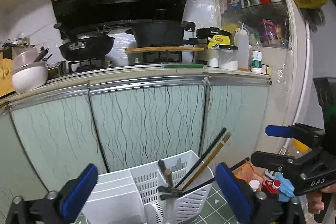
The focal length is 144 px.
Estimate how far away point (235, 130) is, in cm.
65.0
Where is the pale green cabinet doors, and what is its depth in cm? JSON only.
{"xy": [146, 120], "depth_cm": 55.9}
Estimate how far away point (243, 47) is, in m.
0.55
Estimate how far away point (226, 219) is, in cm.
29.4
